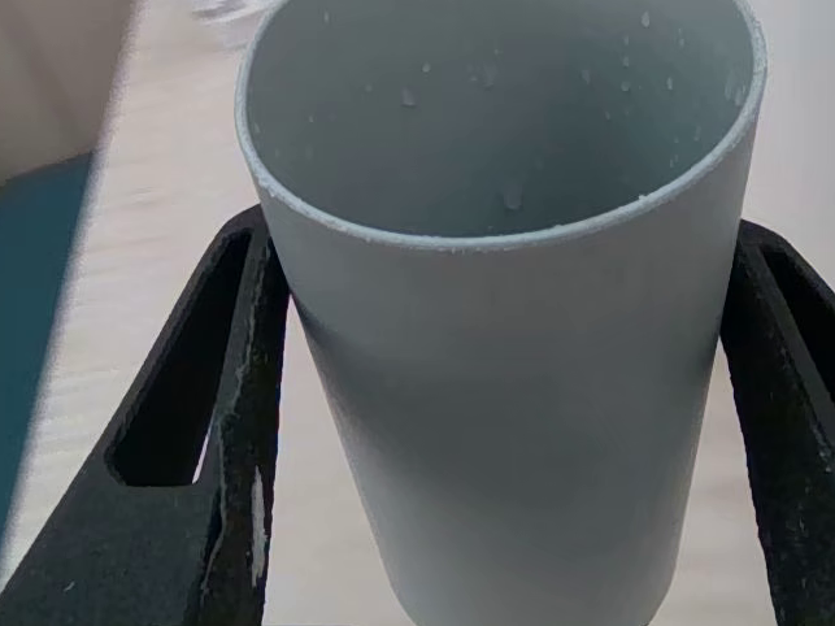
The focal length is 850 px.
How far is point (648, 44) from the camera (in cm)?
11.9
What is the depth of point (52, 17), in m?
1.14
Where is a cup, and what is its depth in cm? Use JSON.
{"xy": [500, 373], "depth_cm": 9.2}
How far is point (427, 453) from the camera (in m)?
0.11
